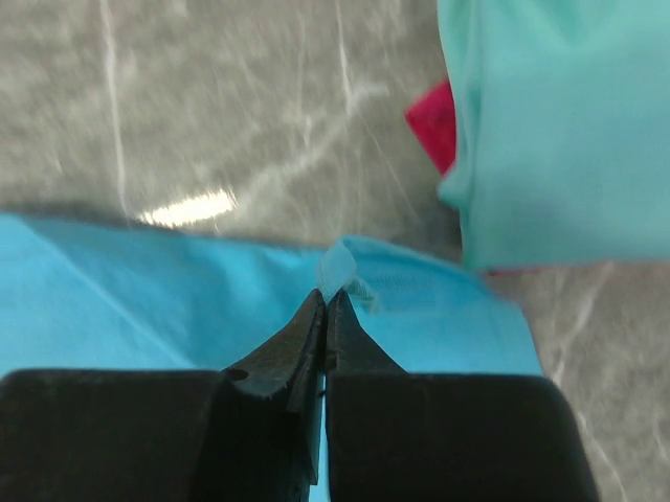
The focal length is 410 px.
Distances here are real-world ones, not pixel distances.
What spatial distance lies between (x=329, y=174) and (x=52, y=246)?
0.479ft

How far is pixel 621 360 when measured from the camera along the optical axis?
0.785 feet

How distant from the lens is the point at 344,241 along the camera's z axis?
0.22 m

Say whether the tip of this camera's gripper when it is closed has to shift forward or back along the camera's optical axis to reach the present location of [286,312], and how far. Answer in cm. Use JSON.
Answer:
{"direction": "forward", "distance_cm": 7.1}

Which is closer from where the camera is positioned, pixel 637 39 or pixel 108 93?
pixel 637 39

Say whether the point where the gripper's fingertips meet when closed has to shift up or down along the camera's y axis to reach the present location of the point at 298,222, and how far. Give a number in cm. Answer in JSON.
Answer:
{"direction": "up", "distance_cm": 3.3}

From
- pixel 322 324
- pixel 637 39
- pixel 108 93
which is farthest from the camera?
pixel 108 93

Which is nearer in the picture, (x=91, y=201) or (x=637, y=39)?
(x=637, y=39)

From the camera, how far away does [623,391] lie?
0.24 meters

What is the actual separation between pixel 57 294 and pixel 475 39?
0.783 ft

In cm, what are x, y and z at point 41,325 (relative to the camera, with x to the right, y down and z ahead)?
(-16.1, 4.1, 21.7)

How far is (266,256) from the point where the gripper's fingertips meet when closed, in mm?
79

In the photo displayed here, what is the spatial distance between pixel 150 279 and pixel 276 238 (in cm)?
6.9

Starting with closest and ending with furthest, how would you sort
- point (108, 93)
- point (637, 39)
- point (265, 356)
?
point (265, 356) → point (637, 39) → point (108, 93)

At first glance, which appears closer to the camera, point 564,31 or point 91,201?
point 564,31

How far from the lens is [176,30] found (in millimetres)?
200

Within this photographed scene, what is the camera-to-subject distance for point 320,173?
8.45 inches

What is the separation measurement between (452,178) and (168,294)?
0.506 feet

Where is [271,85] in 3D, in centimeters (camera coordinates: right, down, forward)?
(-3.6, -8.3, 20.6)

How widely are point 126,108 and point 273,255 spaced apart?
0.344ft

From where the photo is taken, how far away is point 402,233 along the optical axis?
222mm

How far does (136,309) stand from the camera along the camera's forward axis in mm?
214

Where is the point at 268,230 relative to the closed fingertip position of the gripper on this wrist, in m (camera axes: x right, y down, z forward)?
(-0.034, -0.028, 0.069)

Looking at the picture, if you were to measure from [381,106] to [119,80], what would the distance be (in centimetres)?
13.2

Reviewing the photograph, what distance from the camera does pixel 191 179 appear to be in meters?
0.21

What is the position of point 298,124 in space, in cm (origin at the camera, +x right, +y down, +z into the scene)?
(-2.3, -6.4, 21.0)

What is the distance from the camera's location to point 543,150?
0.550 ft
